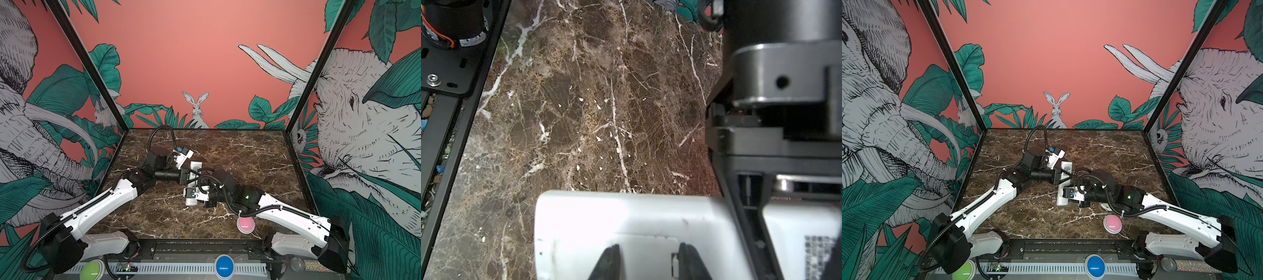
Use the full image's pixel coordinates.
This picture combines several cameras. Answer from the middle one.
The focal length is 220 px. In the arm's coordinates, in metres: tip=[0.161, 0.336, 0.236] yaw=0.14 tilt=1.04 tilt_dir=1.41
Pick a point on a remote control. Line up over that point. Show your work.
Remote control: at (589, 221)
Spot straight below the gripper: (641, 258)
Offset right in the picture ≈ -0.022 m
Offset up in the picture ≈ 0.015 m
Picture right, in the arm's axes = (cos(yaw), sin(yaw)) = (cos(0.14), sin(0.14)) = (0.990, 0.140)
Picture up, in the arm's axes = (-sin(yaw), cos(yaw)) = (-0.140, 0.990)
Move = offset right * picture right + offset up * picture up = -0.022 * (0.990, 0.140) + 0.015 * (-0.140, 0.990) = (-0.024, 0.012) m
New position = tip + move = (0.161, 0.336) + (-0.024, 0.012) = (0.137, 0.348) m
Distance to move = sqrt((-0.024)^2 + 0.012^2) = 0.027 m
Lined up to begin with (within 0.02 m)? 0.027 >= 0.02, so no
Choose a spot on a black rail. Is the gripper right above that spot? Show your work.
Black rail: at (435, 118)
Spot straight below the gripper: (641, 258)
Offset right in the picture ≈ -0.171 m
Offset up in the picture ≈ 0.143 m
Picture right, in the arm's axes = (cos(yaw), sin(yaw)) = (cos(0.14), sin(0.14)) = (0.990, 0.140)
Picture up, in the arm's axes = (-sin(yaw), cos(yaw)) = (-0.140, 0.990)
Move = offset right * picture right + offset up * picture up = -0.171 * (0.990, 0.140) + 0.143 * (-0.140, 0.990) = (-0.189, 0.118) m
New position = tip + move = (0.161, 0.336) + (-0.189, 0.118) = (-0.028, 0.454) m
Distance to move = sqrt((-0.189)^2 + 0.118^2) = 0.223 m
Lined up (within 0.02 m)? 0.223 >= 0.02, so no
